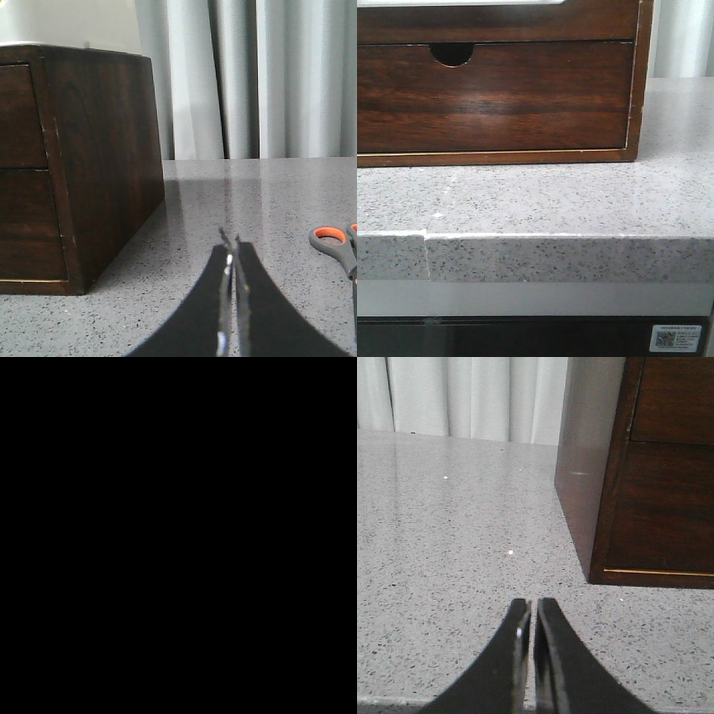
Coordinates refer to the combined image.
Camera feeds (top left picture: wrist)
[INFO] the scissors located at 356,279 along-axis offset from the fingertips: 15.8cm
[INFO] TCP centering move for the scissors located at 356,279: right by 10.6cm, then down by 12.4cm
